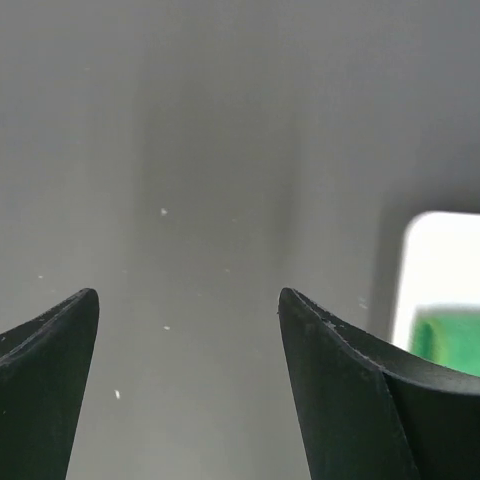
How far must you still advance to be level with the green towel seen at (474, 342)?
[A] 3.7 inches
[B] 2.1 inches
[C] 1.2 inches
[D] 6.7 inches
C
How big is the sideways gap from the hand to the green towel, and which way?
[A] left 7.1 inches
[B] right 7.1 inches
B
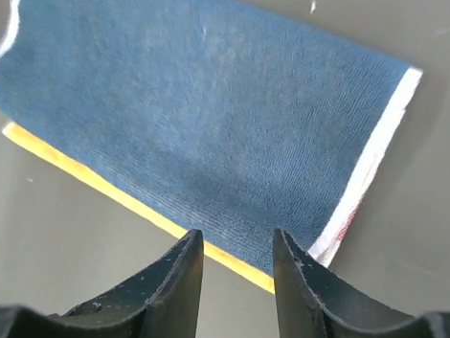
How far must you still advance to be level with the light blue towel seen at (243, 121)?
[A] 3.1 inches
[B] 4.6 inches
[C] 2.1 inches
A
